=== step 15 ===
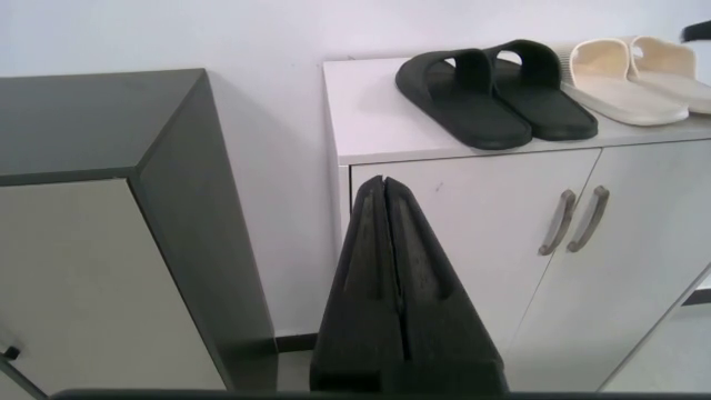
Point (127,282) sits 43 centimeters from the camera.
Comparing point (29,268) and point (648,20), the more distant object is point (648,20).
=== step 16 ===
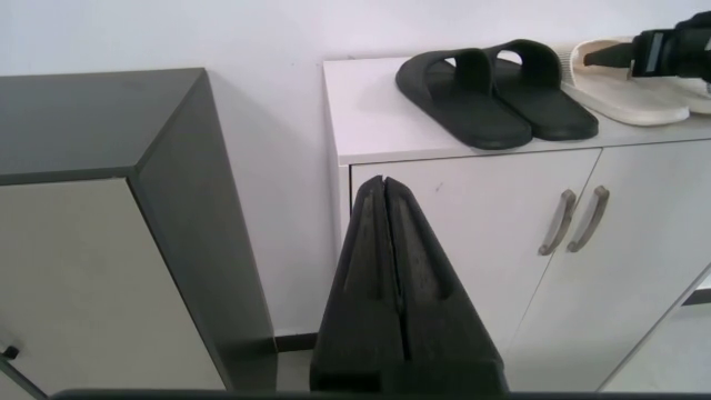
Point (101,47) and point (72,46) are 4 centimeters apart.
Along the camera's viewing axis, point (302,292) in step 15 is 101 centimeters out.
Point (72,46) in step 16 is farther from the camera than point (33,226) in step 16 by 18 centimeters.
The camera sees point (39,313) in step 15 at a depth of 45 centimeters.
